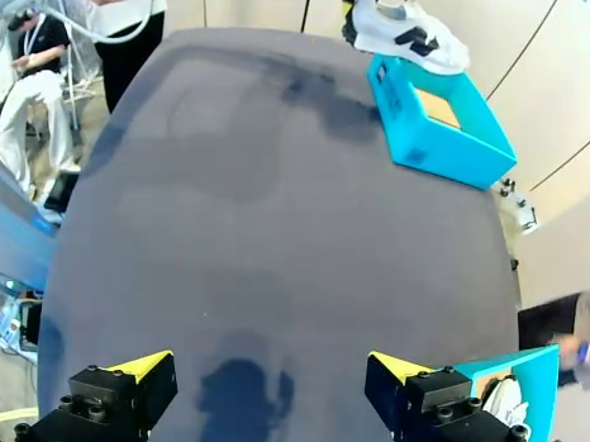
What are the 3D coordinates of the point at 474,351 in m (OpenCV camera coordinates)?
(0.357, 0.233, 0.386)

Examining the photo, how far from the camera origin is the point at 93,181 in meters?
0.407

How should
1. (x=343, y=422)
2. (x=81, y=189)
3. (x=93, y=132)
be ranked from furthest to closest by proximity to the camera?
(x=93, y=132)
(x=81, y=189)
(x=343, y=422)

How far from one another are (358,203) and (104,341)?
0.484m

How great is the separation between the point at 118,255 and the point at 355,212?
0.406 metres

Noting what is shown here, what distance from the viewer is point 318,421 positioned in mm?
301

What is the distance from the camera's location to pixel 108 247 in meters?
0.360

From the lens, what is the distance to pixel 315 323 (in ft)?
1.203

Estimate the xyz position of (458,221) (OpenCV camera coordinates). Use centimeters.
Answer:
(36.0, -1.3, 50.7)

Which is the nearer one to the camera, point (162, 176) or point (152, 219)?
point (152, 219)

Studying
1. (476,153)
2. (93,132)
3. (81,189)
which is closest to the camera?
(81,189)

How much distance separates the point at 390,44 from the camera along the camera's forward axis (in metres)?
0.402

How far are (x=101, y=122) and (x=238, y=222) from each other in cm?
175.7

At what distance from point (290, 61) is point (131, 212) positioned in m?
0.578

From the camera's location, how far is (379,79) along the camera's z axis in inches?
23.81

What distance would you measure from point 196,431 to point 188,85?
70.6 cm

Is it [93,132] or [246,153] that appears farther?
[93,132]

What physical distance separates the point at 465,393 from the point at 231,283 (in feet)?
1.141

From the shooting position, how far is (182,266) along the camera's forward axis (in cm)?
37.0

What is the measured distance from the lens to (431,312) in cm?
40.5

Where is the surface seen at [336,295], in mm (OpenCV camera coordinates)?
(64, 112, 390)

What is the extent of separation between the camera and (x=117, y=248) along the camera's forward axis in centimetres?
36.2
